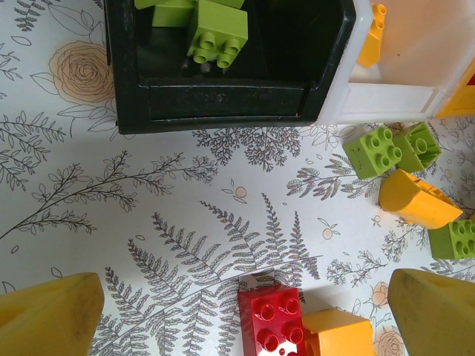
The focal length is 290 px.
Given the red lego seen at (x=271, y=313) and the white bin seen at (x=427, y=51), the object closer to the gripper's fingertips is the red lego.
On the horizontal axis of the image, the gripper is positioned relative to the black bin seen at (x=276, y=84) on the left.
the on-screen vertical direction for getting the black bin seen at (x=276, y=84) to the red lego seen at (x=271, y=313) is down
